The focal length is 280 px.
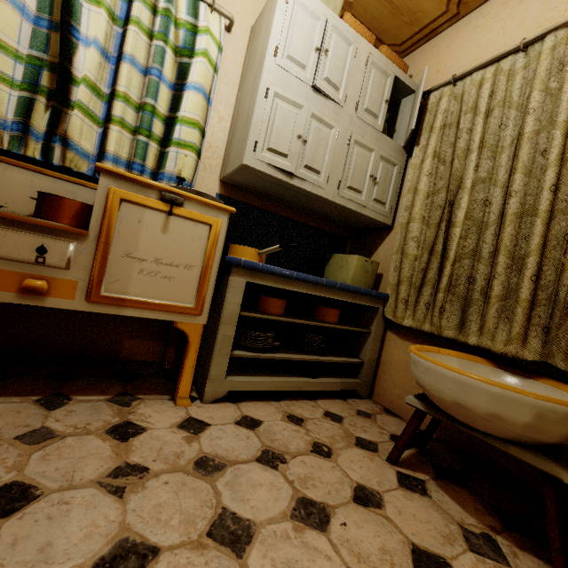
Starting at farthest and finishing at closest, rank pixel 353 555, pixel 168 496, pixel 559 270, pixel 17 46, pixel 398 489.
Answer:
1. pixel 17 46
2. pixel 559 270
3. pixel 398 489
4. pixel 168 496
5. pixel 353 555

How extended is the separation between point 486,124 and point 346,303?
4.88 feet

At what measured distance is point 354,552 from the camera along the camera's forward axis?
850 millimetres

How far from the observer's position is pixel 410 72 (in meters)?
2.45

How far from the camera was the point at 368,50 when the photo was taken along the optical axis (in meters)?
1.97

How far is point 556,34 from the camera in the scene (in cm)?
148

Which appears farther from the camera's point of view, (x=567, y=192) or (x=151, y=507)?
(x=567, y=192)

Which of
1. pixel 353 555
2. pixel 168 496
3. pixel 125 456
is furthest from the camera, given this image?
pixel 125 456

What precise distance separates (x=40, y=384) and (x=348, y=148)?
7.39 feet

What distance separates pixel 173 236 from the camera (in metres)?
1.35

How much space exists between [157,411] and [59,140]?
1498mm

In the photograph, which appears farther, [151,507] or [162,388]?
[162,388]

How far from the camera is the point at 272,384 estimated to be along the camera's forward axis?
173cm

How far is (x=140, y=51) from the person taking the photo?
5.54ft

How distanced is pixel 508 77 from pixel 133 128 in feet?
7.33

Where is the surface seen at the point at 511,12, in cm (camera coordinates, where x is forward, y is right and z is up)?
(180, 145, 172)

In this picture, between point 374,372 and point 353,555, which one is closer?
point 353,555

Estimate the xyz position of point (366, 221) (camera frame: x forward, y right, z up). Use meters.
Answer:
(2.29, 0.67, 0.50)

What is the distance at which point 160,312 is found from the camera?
1.37 metres

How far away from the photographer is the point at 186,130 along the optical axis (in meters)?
1.80

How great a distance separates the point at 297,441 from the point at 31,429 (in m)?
1.08

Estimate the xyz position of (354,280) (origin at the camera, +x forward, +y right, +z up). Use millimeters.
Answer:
(2133, 530, 30)

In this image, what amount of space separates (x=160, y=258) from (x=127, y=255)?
0.14 meters
